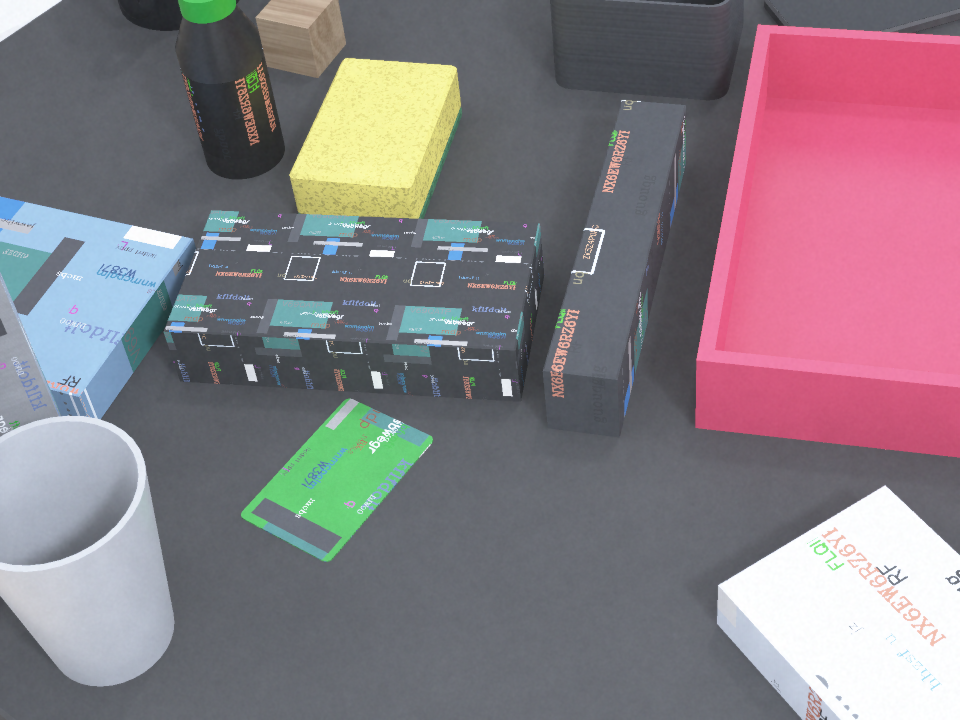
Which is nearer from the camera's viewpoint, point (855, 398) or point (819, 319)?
point (855, 398)

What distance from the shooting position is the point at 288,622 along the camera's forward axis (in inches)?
28.37

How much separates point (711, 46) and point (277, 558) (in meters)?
0.389

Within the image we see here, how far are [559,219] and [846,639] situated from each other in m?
0.317

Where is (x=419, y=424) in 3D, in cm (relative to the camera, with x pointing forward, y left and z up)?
(79.3, 3.0, -3.2)

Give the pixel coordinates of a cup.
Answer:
(62,514)

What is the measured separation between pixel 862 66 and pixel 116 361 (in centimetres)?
44.0

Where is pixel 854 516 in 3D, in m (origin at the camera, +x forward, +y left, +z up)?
(0.695, -0.161, -0.067)

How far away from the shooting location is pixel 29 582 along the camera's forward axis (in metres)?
0.631

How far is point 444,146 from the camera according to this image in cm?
92.1

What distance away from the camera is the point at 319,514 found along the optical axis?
760 millimetres

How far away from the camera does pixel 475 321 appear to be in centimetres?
78.4

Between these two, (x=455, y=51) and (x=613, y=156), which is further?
(x=455, y=51)

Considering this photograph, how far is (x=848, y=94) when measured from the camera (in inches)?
36.29

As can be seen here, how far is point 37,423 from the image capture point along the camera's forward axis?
2.217ft

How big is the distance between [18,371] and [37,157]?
0.312 meters

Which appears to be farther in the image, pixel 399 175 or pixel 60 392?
pixel 399 175

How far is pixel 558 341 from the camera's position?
30.07 inches

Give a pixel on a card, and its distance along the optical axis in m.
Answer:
(337,479), 0.773 m
